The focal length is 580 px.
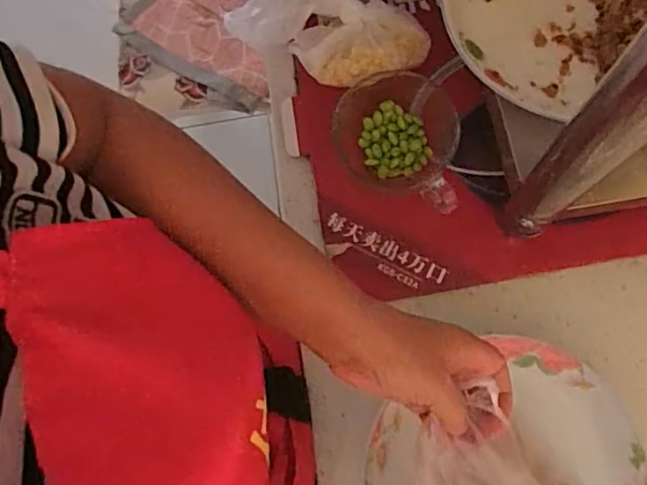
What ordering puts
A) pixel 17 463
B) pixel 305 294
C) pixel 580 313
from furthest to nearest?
pixel 580 313
pixel 305 294
pixel 17 463

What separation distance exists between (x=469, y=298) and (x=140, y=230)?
12.16 inches

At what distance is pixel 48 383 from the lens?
23.3cm

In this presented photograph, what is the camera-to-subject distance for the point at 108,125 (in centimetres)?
33.9

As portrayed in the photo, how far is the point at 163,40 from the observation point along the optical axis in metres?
0.88

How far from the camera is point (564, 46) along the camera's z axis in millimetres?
429

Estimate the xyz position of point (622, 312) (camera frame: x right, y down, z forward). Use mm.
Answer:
(264, 60, 498)

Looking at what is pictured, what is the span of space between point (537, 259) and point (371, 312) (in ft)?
0.73

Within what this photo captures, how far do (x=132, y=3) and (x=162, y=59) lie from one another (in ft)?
0.38

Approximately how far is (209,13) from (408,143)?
1.669 ft

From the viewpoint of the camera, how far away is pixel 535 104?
0.41 meters

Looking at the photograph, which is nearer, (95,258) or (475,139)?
(95,258)

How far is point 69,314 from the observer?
0.25 m

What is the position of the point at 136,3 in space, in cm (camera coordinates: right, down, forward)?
(-29.5, -38.1, 89.4)

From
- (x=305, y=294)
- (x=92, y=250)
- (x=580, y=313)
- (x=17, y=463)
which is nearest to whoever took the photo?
(x=17, y=463)

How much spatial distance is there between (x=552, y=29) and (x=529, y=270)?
20.9cm

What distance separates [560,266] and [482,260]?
68mm

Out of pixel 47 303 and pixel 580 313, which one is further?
pixel 580 313

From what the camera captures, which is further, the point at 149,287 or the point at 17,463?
the point at 149,287

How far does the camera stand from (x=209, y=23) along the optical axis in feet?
2.85

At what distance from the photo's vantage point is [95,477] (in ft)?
0.73

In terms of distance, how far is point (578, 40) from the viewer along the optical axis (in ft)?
1.40

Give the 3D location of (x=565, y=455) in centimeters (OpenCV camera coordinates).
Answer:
(19.5, 16.6, 47.6)
